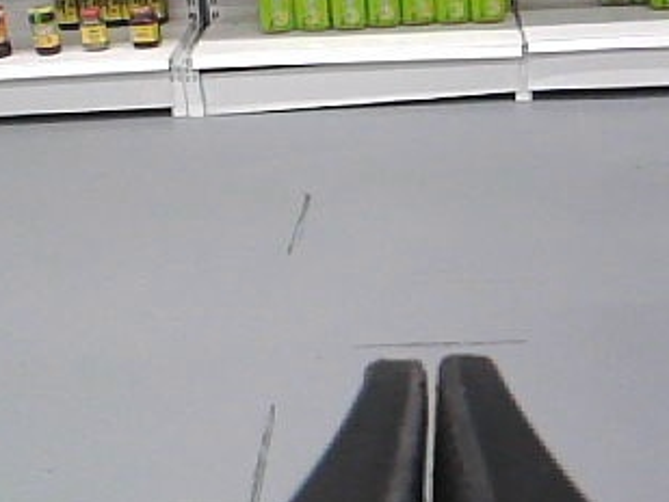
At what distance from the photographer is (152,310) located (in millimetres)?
2017

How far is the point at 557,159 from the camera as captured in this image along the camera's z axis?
2491 millimetres

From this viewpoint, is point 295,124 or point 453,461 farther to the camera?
point 295,124

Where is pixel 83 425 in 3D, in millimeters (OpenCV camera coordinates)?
(-384, 266, 1727)

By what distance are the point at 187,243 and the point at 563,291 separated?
787 millimetres

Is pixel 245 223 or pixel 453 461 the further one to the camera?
pixel 245 223

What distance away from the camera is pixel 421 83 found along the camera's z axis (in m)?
2.843

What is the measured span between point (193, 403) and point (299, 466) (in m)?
0.247

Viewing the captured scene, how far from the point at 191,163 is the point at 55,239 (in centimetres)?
43.4

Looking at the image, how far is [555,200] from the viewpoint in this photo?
7.533ft

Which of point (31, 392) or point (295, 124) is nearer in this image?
point (31, 392)

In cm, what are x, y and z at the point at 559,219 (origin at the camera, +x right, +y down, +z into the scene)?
(46.8, -6.4, 221.2)

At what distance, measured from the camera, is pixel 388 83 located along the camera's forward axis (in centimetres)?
284.9

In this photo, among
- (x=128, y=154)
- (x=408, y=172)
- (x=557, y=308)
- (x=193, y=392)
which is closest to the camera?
(x=193, y=392)

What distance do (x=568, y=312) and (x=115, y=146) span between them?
4.436ft

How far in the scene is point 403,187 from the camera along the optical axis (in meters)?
2.409

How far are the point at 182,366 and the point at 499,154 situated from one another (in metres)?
1.039

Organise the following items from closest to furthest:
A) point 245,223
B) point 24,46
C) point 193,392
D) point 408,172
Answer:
point 193,392 < point 245,223 < point 408,172 < point 24,46

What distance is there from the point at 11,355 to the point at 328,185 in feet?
2.692

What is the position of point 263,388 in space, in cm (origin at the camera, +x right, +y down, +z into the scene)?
(-11.5, 22.1, 177.4)

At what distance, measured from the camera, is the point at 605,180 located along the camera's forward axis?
7.761 feet

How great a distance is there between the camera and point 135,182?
254.4cm

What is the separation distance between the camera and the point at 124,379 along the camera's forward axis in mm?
1826
